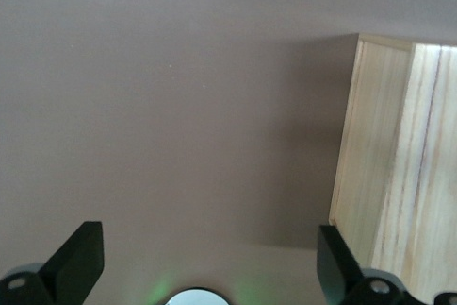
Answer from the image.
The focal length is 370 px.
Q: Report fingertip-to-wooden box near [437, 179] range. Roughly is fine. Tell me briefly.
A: Around 368 mm to the wooden box near [437, 179].
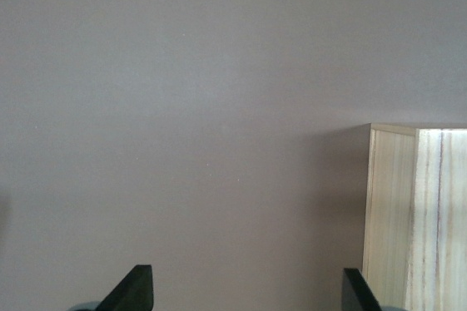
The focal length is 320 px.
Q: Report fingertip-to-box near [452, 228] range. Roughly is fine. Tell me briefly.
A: Around 350 mm to the box near [452, 228].
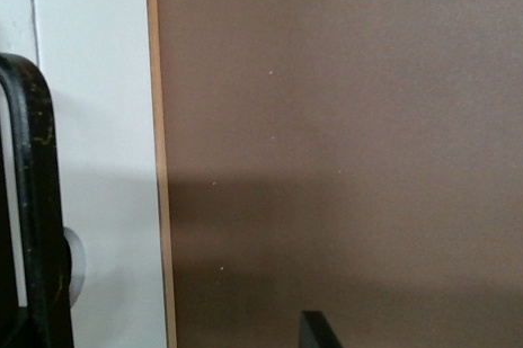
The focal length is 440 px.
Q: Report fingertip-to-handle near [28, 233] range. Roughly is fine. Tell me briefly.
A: Around 69 mm to the handle near [28, 233].
